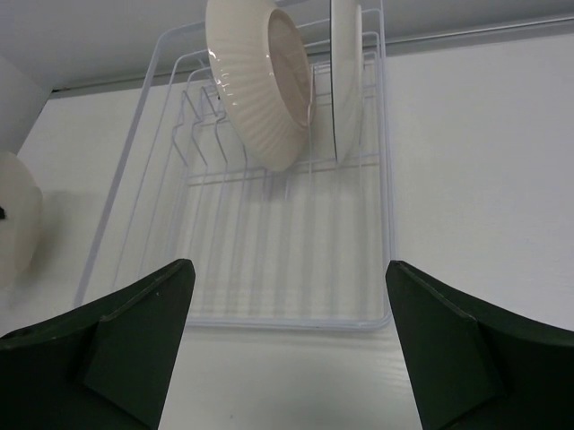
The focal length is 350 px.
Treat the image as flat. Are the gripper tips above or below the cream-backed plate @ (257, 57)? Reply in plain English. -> The gripper tips appear below the cream-backed plate @ (257, 57) in the image.
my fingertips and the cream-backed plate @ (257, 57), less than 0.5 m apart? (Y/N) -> Y.
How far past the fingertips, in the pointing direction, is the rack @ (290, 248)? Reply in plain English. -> Along the tool axis, the rack sits beyond the tool tip by 0.167 m.
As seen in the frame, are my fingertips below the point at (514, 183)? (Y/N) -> Y.
